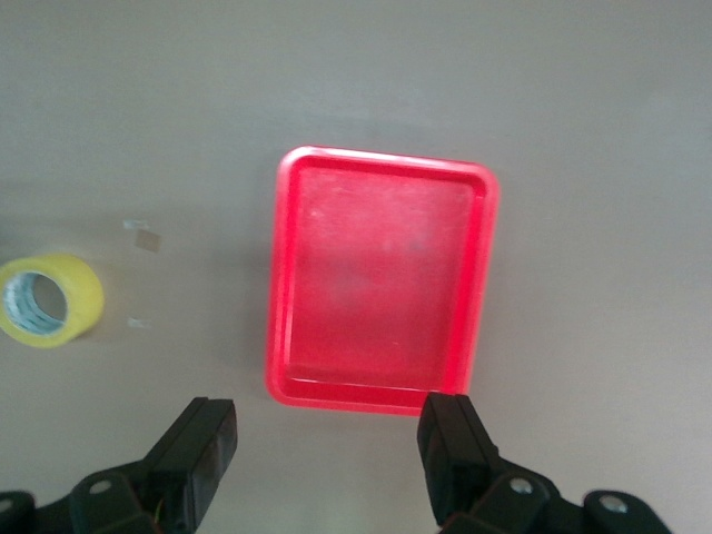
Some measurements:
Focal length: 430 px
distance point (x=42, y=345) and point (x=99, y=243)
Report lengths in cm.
14.2
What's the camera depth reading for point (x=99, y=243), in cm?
54.8
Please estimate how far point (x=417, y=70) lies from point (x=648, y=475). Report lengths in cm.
66.0
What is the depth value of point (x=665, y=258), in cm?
56.4
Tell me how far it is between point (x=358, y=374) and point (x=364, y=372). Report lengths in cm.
0.8
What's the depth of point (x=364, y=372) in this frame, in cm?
58.7
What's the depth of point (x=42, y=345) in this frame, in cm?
52.6
